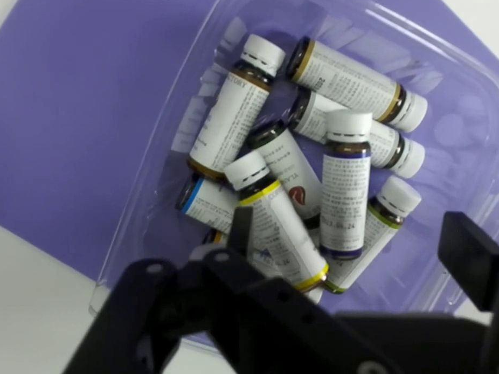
Looking at the picture, what's the actual width of the purple-banded bottle near column 344, row 201? Tell me briefly.
About 0.024 metres across.
How far does the camera sit from the brown-banded bottle near column 231, row 120? Tell me briefly.
Close to 0.205 metres.
Longest visible extent of the purple-banded bottle near column 344, row 201? Tell me briefly.
around 0.082 metres
